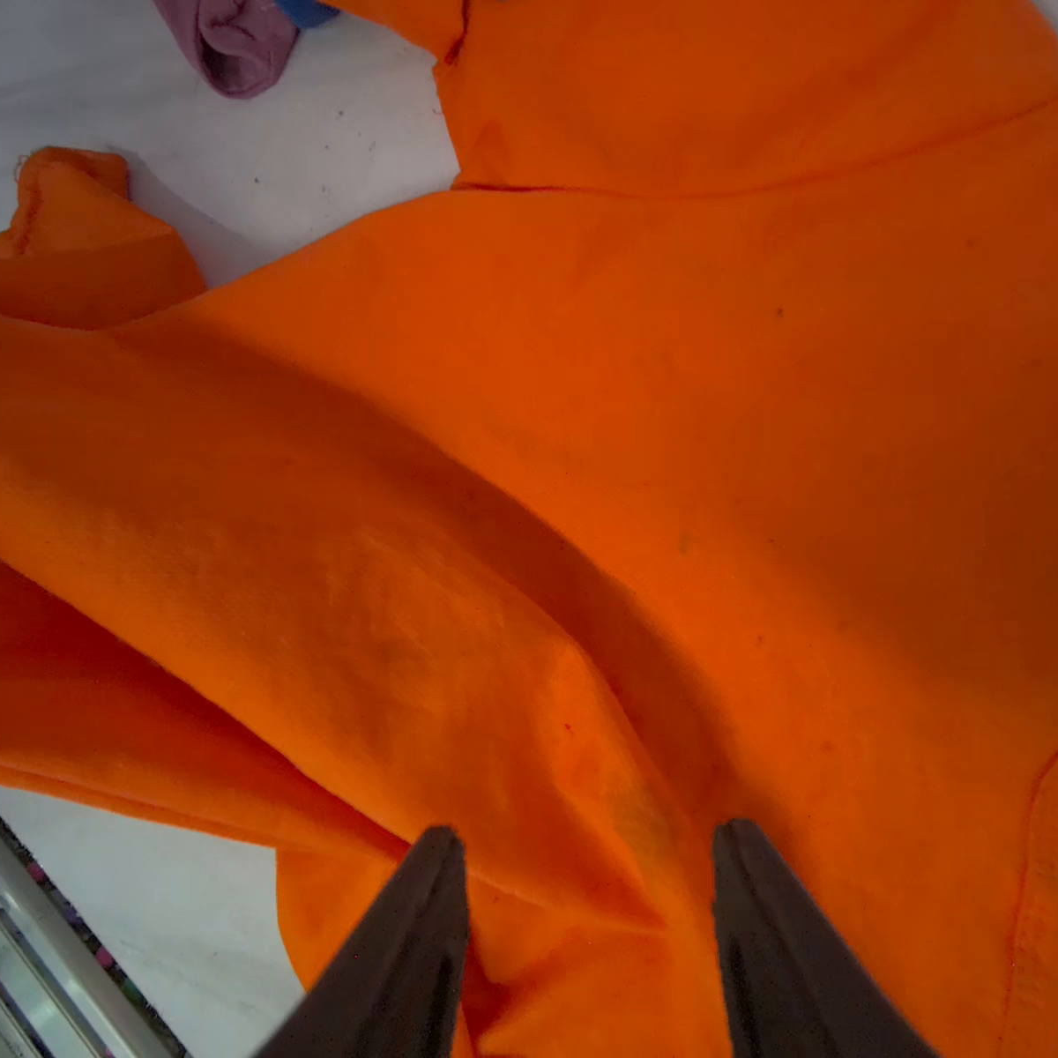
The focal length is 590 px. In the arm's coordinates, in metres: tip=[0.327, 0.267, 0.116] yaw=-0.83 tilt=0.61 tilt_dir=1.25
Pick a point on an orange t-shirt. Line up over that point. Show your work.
Orange t-shirt: at (621, 509)
Where the gripper would land: (684, 710)
Gap right in the image ≈ -0.020 m
Gap up in the image ≈ 0.059 m
Image right, in the arm's axes = (cos(yaw), sin(yaw)) = (cos(-0.83), sin(-0.83)) = (0.675, -0.738)
Image up, in the arm's axes = (-sin(yaw), cos(yaw)) = (0.738, 0.675)
Move = gap right × image right + gap up × image up = -0.020 × (0.675, -0.738) + 0.059 × (0.738, 0.675) = (0.030, 0.055) m
Target = tip + move = (0.327, 0.267) + (0.030, 0.055) = (0.357, 0.322) m
Distance to move = √(0.030² + 0.055²) = 0.063 m
Lined up already (within 0.02 m)? 0.063 ≥ 0.02, so no
